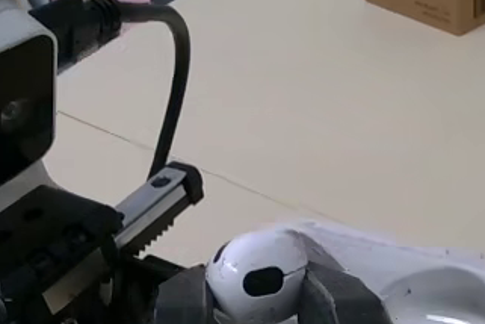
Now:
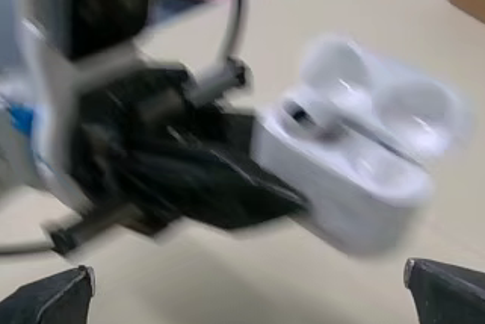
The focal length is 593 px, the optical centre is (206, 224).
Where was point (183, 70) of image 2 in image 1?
moved
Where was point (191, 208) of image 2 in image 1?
moved
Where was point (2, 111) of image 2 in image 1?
out of view
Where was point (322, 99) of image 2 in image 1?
moved
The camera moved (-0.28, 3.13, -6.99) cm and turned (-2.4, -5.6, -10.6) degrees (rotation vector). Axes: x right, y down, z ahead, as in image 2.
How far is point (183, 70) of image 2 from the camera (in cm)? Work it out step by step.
In image 1: it moved, so can't triangulate
Estimated depth ≈ 25.2 cm
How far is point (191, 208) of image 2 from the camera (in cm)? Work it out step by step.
In image 1: it moved, so can't triangulate
Estimated depth ≈ 21.0 cm
